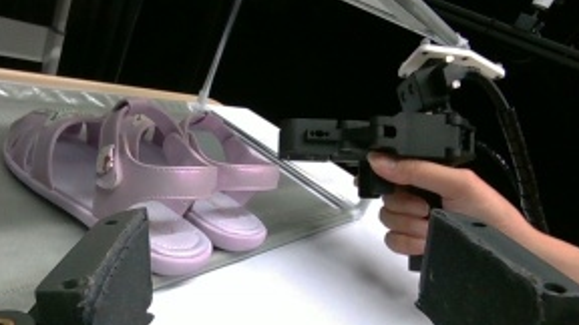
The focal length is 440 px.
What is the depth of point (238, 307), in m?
0.263
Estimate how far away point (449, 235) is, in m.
0.091
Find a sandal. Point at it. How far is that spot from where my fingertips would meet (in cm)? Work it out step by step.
Where the fingertips would meet: pixel (286, 237), depth ~ 11.4 cm
Sandal: pixel (111, 163), depth ~ 22.8 cm
Ahead = object depth - fingertip depth = 22.8 - 11.4 = 11.4 cm
Right of the fingertips ~ -8.2 cm
Down from the fingertips ~ -3.1 cm
Total distance = sqrt(ahead**2 + right**2 + down**2) = sqrt(11.4**2 + (-8.2)**2 + (-3.1)**2) = 14.4 cm
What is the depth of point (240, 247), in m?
0.295
